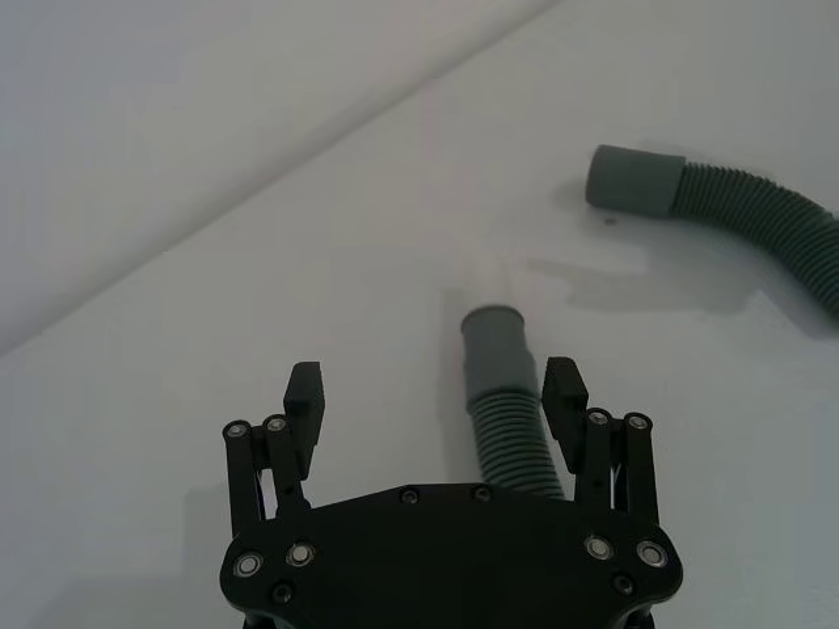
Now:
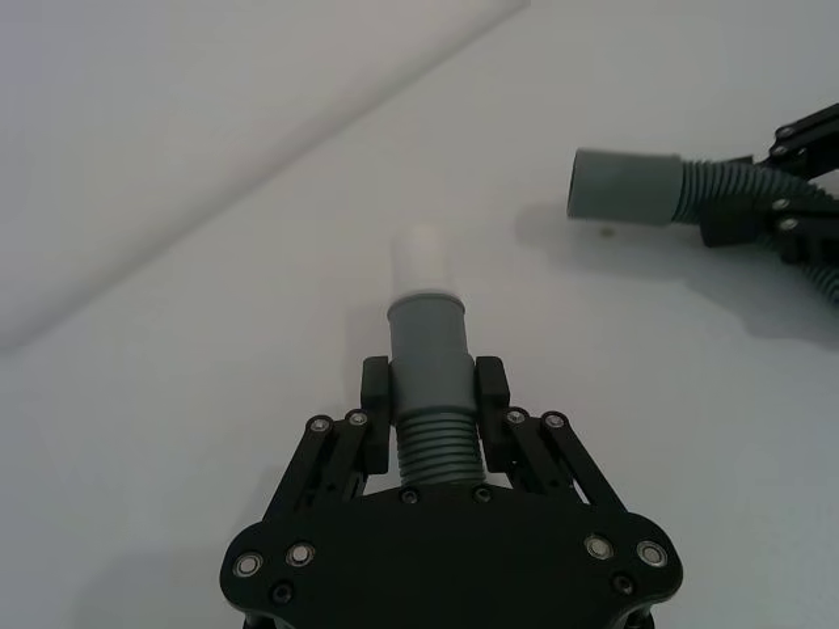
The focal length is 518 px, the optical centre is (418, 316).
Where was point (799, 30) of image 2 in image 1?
[770, 72]
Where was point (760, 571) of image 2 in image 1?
[743, 504]
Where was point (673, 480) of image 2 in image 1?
[670, 435]
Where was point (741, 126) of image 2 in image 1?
[722, 151]
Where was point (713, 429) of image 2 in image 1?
[703, 395]
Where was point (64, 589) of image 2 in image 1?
[170, 520]
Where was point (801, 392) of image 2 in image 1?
[775, 366]
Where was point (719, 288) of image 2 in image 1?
[705, 284]
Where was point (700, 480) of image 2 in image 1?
[693, 435]
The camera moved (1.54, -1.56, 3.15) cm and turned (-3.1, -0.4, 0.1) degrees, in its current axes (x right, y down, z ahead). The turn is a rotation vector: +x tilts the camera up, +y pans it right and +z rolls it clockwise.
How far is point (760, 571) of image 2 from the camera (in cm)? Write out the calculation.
Match in image 1: (743, 504)
Lens distortion: small
With the camera's turn undone = (743, 504) rotated by (3.1, 0.4, -0.1) degrees = (742, 473)
Disparity in y = 473 − 571 = -98 px
Pixels from centre = 473 − 316 = 157 px
Depth = (focal length × move down − pixels from centre × move ahead) / disparity = (518 × (-1.56) − 157 × 3.15) / (-98) = (-808.08 − 494.55) / (-98) = -1302.63 / (-98) = 13.3 cm
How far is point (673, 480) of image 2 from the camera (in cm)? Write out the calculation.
Match in image 1: (670, 435)
Lens distortion: small
With the camera's turn undone = (670, 435) rotated by (3.1, 0.4, -0.1) degrees = (672, 406)
Disparity in y = 406 − 480 = -74 px
Pixels from centre = 406 − 316 = 90 px
Depth = (focal length × move down − pixels from centre × move ahead) / disparity = (518 × (-1.56) − 90 × 3.15) / (-74) = (-808.08 − 283.5) / (-74) = -1091.58 / (-74) = 14.8 cm
